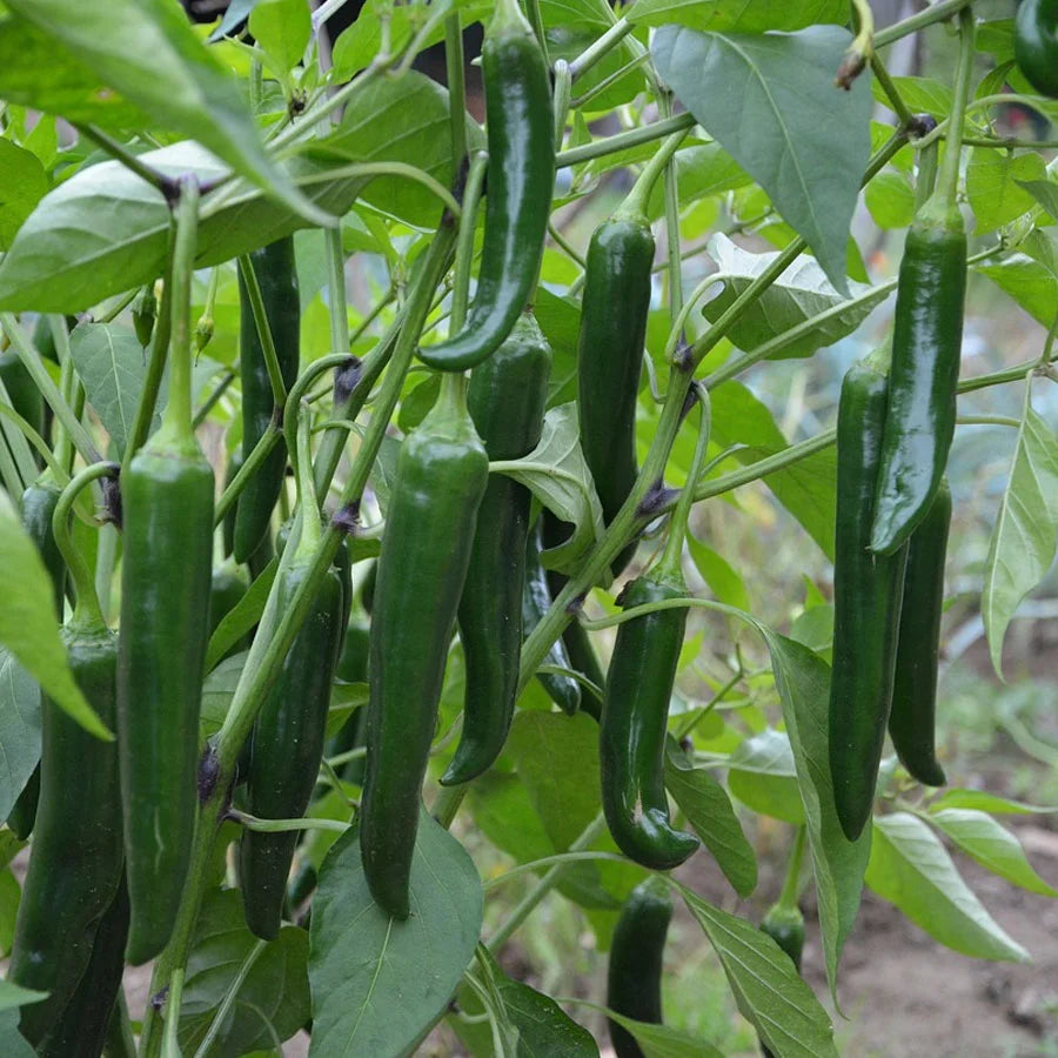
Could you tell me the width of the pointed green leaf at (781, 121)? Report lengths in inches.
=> 1.6 inches.
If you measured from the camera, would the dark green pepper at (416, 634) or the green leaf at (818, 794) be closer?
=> The dark green pepper.
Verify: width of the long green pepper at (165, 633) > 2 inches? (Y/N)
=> N.
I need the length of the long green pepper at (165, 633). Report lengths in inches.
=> 7.4 inches.
